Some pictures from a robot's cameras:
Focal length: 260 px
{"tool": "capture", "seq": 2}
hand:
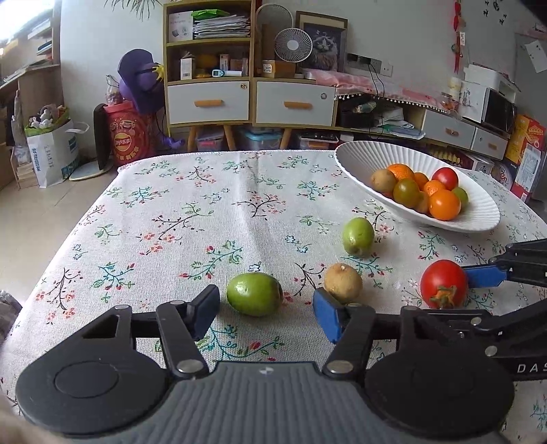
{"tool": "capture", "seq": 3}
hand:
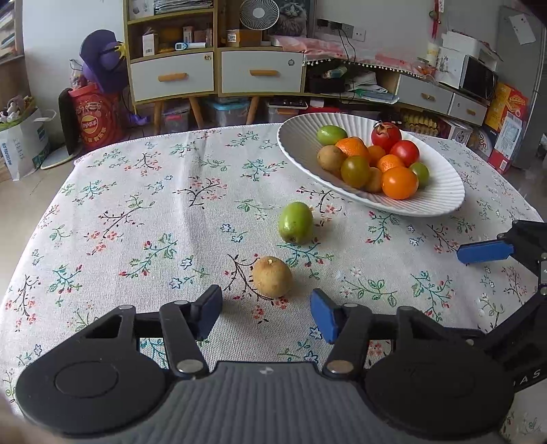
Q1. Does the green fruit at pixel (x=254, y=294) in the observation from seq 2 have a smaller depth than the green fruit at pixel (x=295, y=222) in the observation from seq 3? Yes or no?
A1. Yes

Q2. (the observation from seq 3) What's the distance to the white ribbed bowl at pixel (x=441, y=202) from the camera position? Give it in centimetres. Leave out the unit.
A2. 19.3

